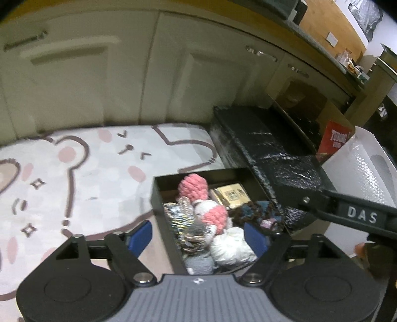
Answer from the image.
The pink yarn ball located at (194,186) — how wide is it in reality (centimeters)? Number only.
5
Identify whichever of the bear-print mat located at (74,168) and the white yarn ball located at (232,245) lies farther from the camera.
bear-print mat
